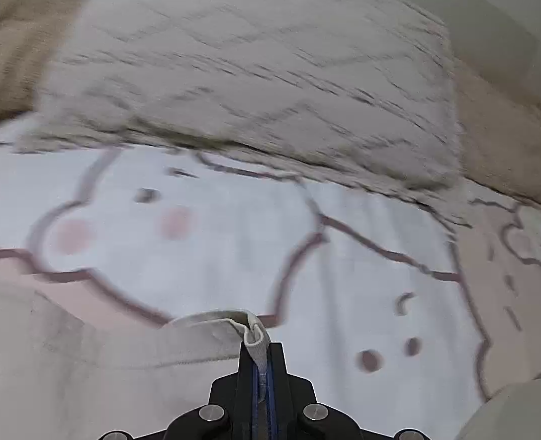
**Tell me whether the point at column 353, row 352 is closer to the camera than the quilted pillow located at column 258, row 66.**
Yes.

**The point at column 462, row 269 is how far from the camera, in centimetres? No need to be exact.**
The point at column 462, row 269 sits about 31 centimetres away.

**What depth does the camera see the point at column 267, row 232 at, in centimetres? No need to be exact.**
Depth: 30 centimetres.

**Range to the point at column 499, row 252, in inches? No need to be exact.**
I'd estimate 13 inches.

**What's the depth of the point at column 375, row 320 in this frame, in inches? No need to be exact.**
About 10 inches.

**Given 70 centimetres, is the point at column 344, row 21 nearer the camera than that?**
Yes.

